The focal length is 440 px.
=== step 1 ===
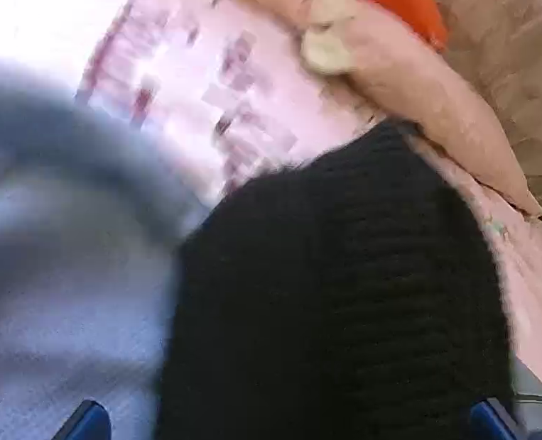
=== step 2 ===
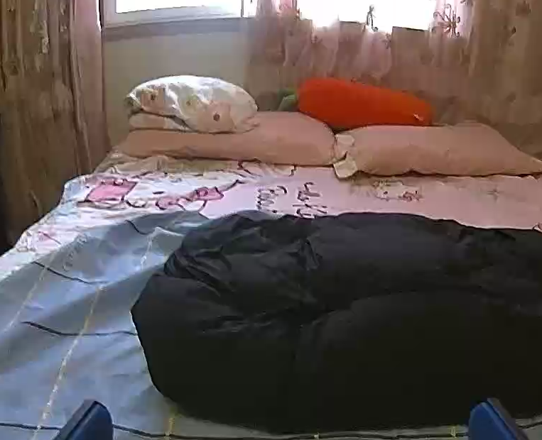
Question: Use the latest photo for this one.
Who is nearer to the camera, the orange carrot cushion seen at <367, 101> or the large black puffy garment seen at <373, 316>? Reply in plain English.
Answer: The large black puffy garment is the nearer one.

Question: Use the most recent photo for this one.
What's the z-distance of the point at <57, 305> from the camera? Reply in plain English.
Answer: It's 22.8 inches away.

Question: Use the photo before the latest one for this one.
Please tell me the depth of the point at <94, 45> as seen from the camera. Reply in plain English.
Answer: The camera is 9.4 inches from the point at <94, 45>.

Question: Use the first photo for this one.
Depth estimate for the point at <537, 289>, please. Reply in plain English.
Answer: Approximately 25.9 inches.

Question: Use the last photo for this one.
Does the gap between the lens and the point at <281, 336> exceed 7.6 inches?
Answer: yes

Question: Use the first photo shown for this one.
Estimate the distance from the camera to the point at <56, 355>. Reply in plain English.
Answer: Maybe 4.7 inches.

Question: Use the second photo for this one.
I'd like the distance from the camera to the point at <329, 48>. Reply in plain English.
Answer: Roughly 59.7 inches.

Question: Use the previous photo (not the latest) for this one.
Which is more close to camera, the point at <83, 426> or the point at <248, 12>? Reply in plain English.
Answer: The point at <83, 426>, it seems.

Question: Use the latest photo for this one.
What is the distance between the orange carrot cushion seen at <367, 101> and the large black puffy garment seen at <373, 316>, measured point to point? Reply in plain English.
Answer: ~46.2 inches

